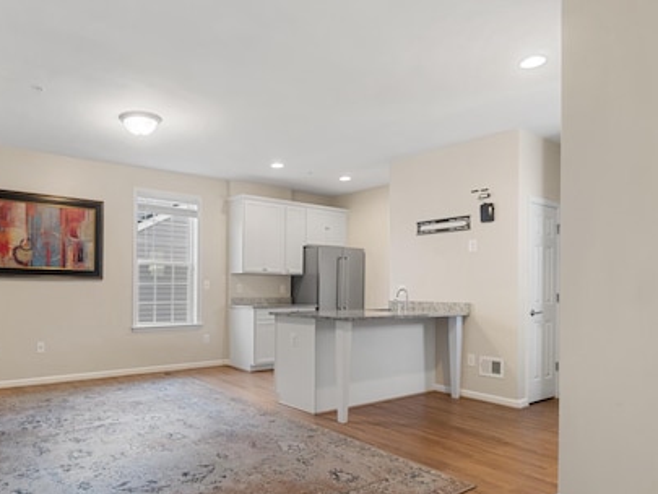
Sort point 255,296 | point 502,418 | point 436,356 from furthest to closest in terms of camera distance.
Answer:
point 255,296 > point 436,356 > point 502,418

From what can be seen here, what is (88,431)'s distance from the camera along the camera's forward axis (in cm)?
328

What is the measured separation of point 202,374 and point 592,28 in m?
4.93

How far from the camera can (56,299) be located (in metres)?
4.95

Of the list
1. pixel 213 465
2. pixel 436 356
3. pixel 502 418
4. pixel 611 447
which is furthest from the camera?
pixel 436 356

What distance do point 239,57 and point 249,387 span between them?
337 cm

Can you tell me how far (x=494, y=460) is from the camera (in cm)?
314

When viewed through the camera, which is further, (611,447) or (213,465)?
(213,465)

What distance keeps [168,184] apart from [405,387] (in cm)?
380

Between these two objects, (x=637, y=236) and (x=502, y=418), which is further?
(x=502, y=418)

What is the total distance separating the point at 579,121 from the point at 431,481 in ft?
6.69

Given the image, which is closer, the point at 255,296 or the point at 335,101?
the point at 335,101

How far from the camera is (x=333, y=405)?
422 centimetres

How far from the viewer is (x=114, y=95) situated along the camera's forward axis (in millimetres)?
3573

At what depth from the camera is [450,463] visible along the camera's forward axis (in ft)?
9.96

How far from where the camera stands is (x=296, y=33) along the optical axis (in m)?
2.89

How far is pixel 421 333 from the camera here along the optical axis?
505 centimetres

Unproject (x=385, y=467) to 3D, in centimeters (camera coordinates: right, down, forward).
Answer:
(34, 135, 289)

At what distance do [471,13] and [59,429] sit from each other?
3.88 metres

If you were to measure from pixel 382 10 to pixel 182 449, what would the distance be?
9.62 feet

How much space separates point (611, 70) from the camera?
8.18 ft

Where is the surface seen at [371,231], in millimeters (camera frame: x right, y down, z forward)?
(599, -214, 7493)

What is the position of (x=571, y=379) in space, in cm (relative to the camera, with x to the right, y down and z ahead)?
(117, 66, 250)
